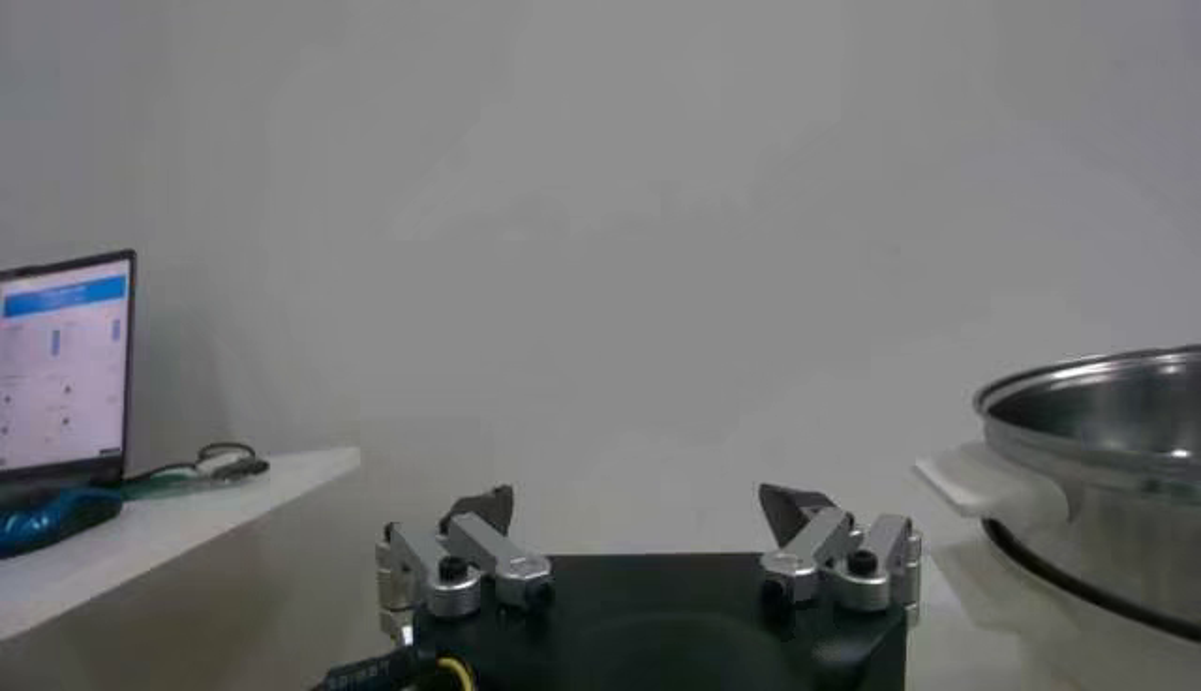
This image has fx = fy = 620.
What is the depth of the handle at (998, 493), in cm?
32.1
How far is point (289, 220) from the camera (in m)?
0.73
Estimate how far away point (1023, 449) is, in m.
0.30
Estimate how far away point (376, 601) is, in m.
0.75
